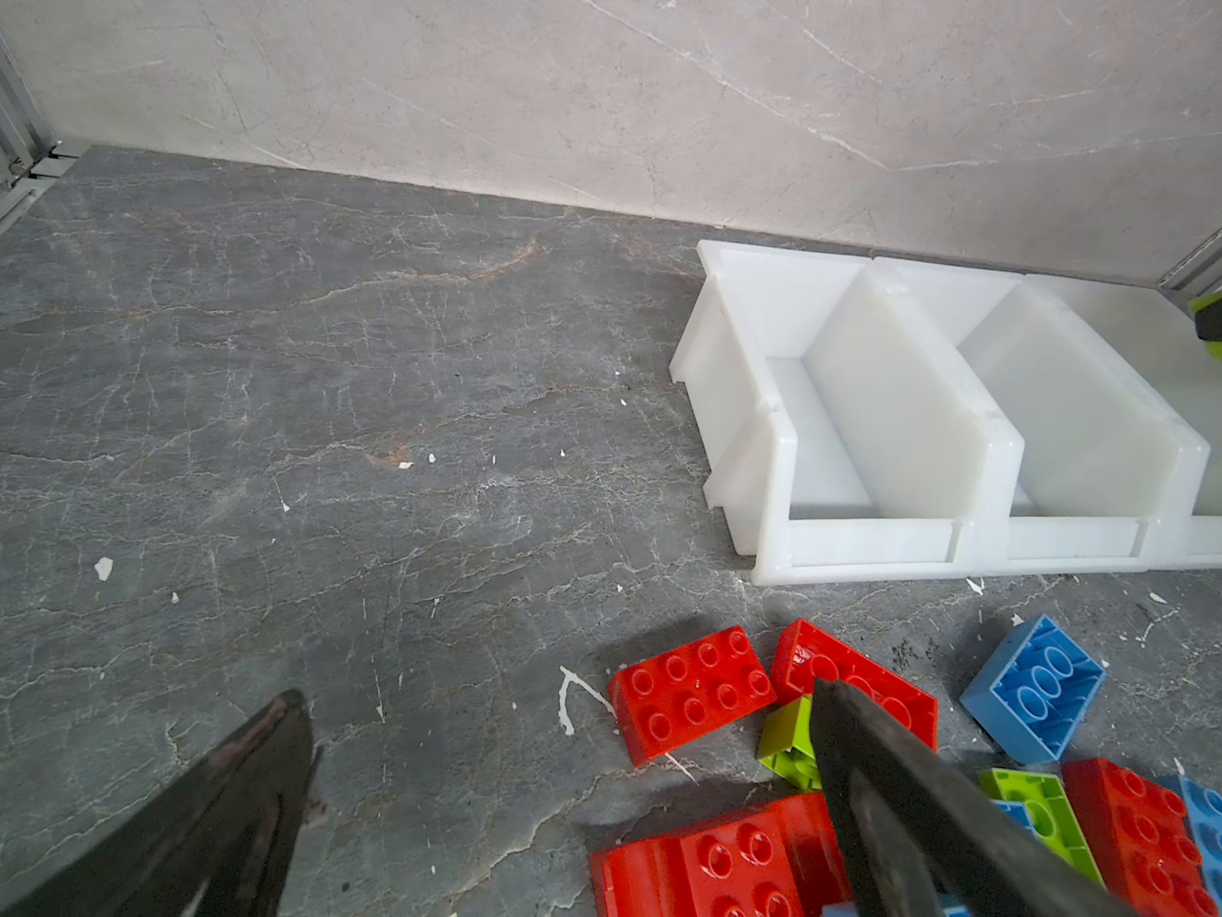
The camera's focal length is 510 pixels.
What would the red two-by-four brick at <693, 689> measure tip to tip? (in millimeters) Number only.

66

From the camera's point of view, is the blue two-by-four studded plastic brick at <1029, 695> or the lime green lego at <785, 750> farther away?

blue two-by-four studded plastic brick

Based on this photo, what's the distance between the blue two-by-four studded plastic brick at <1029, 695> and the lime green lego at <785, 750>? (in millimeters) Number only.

137

